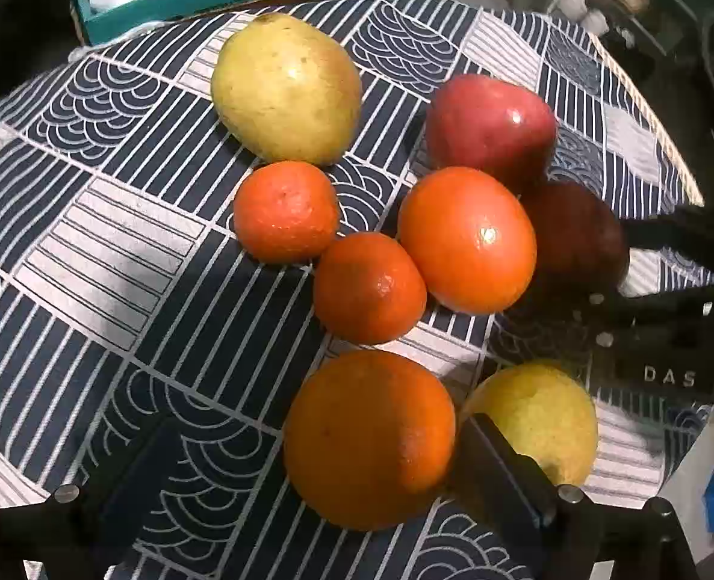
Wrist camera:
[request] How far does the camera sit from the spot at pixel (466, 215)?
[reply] ~0.137 meters
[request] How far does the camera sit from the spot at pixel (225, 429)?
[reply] ~0.139 meters
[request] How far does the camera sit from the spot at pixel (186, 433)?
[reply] ~0.132 meters
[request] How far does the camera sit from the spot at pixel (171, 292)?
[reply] ~0.150 meters
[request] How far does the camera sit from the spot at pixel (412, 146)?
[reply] ~0.211 meters
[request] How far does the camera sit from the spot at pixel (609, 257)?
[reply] ~0.149 meters
